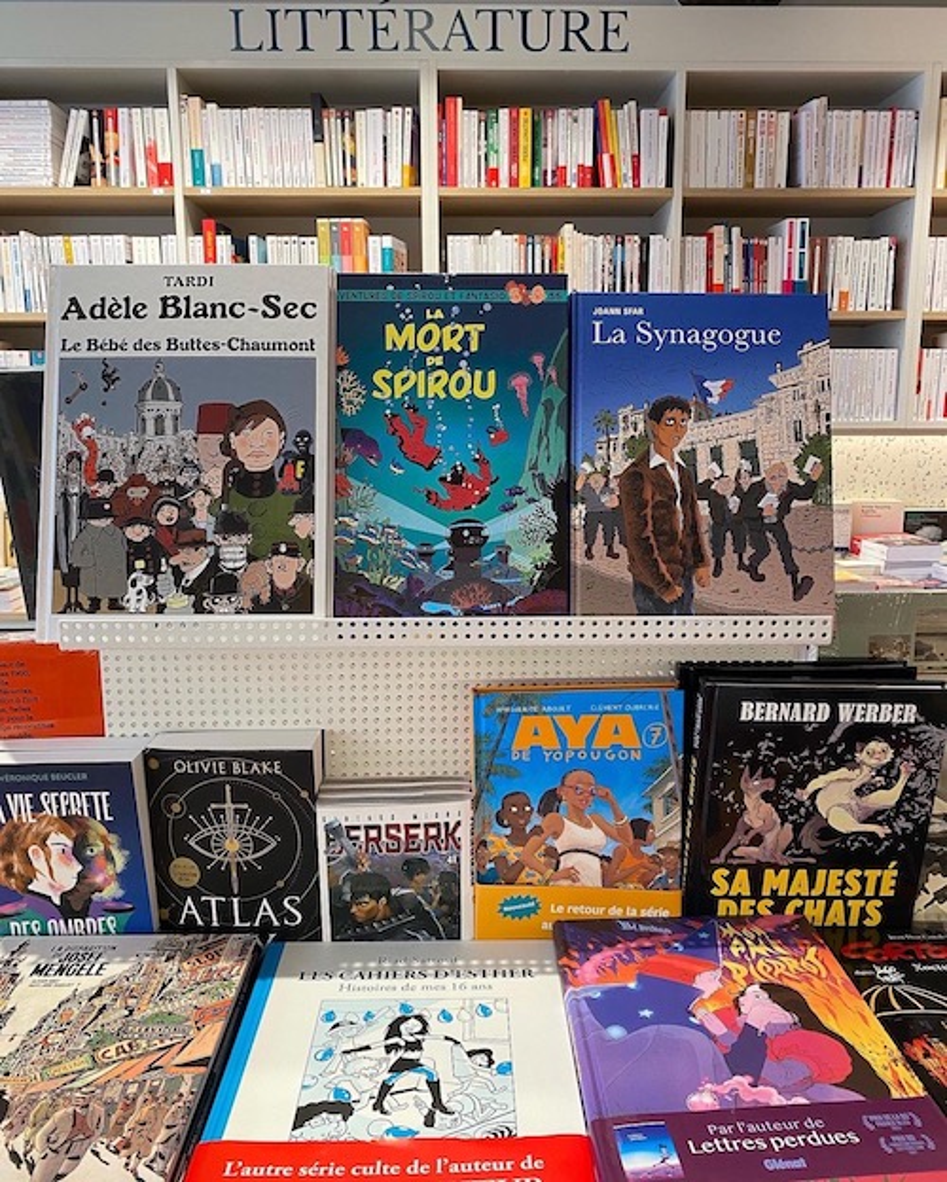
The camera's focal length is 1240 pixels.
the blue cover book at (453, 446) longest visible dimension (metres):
0.27
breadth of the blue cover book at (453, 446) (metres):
0.18
